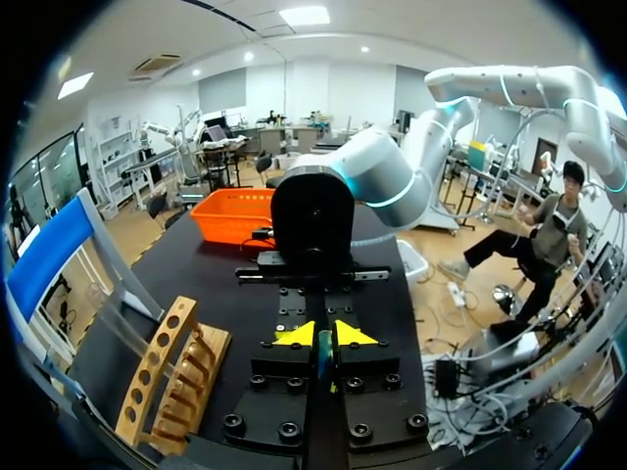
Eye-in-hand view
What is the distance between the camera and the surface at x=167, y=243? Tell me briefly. The camera is 47.5 cm from the surface at x=167, y=243.
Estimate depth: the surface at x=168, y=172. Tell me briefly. Close to 384.6 cm.
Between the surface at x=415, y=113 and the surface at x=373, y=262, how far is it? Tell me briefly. approx 532.5 cm
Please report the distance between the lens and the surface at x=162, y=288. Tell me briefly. Around 34.8 cm.
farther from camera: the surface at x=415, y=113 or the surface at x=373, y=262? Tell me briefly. That would be the surface at x=415, y=113.
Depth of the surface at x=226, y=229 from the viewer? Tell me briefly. Maybe 44.9 cm.
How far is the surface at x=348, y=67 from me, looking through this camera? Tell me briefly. Around 348.3 cm.
